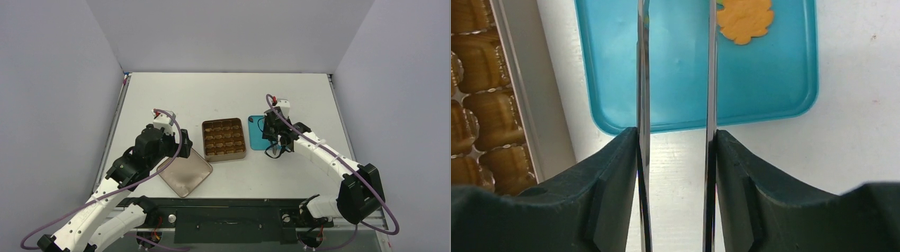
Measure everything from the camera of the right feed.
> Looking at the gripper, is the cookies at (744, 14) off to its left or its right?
right
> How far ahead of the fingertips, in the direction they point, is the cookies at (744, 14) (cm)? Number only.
11
